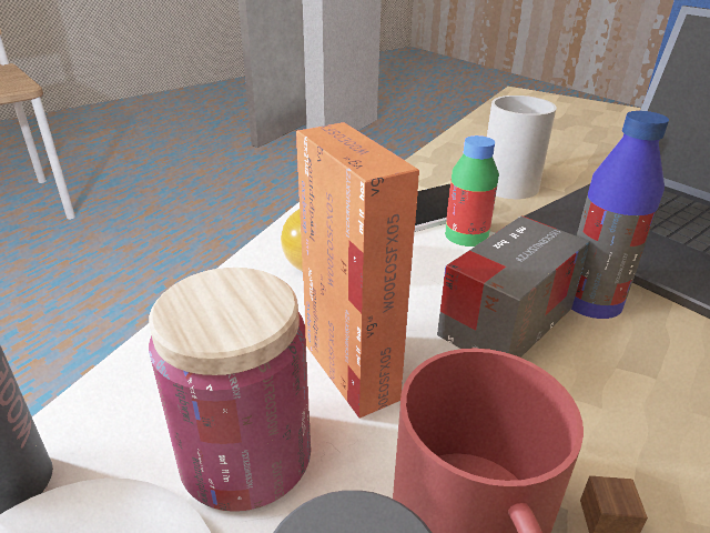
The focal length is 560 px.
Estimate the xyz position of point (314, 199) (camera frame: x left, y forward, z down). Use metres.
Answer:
(0.027, 0.370, -0.044)

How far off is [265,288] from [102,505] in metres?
0.161

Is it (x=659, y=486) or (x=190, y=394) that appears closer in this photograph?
(x=190, y=394)

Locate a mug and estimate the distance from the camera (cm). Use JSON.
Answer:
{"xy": [520, 142], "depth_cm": 66.4}

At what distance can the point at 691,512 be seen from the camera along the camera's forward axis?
34.8cm

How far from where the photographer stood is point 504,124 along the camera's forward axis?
66.3cm

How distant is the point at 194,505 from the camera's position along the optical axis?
34.6 centimetres

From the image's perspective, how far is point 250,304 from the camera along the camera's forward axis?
0.307 m

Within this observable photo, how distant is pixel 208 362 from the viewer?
0.276 meters

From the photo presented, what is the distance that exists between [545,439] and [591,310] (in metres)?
0.214

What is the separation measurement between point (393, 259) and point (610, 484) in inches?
7.28

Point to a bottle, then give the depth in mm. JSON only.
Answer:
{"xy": [620, 215], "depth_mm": 451}

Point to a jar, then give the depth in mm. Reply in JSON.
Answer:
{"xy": [233, 385], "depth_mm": 283}

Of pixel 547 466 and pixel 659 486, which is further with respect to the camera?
pixel 659 486

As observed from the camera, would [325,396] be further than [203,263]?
No

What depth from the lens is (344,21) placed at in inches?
95.48

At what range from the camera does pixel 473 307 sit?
440 millimetres

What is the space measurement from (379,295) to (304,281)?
0.094 m

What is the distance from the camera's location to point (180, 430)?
0.309m

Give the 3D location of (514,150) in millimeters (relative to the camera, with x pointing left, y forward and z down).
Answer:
(-189, 671, -138)
